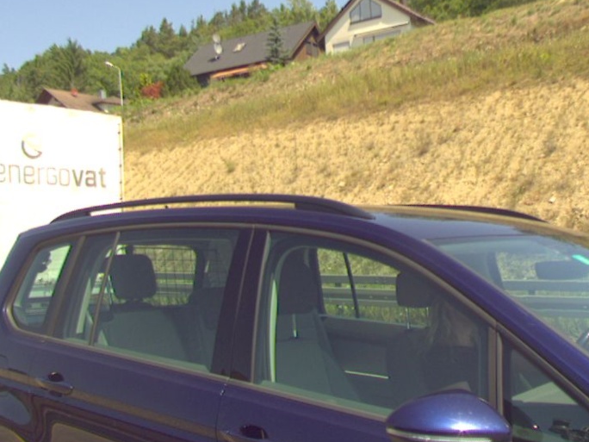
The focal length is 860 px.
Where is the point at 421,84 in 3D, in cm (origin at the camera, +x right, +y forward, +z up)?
(450, 3011, 464)

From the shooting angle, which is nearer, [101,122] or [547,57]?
[101,122]

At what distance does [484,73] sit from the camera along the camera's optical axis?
93.0ft

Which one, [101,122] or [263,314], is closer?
[263,314]

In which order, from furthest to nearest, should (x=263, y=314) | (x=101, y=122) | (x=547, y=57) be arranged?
(x=547, y=57) → (x=101, y=122) → (x=263, y=314)

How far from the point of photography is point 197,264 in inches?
111

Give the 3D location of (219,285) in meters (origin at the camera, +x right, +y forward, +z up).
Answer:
(-0.24, 2.79, -0.20)

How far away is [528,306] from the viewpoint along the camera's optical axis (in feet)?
11.2

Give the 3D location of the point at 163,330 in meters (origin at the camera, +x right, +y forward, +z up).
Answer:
(-0.73, 4.79, -0.59)

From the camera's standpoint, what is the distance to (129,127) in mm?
11692

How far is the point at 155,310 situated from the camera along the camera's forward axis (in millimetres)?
4748

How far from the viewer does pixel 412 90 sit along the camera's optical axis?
30.1 meters

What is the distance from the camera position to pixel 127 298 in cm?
459

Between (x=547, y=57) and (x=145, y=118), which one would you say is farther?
(x=547, y=57)

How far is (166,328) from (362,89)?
91.3 ft

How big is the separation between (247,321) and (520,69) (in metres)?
25.1

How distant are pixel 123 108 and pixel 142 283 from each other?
7.30 metres

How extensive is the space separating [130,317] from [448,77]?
26.2m

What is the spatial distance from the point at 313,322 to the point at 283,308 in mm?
159

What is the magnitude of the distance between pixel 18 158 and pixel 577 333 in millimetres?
8430

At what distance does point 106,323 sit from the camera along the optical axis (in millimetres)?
4462

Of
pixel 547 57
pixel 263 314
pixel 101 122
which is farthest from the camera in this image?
pixel 547 57

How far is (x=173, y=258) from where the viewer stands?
2890mm
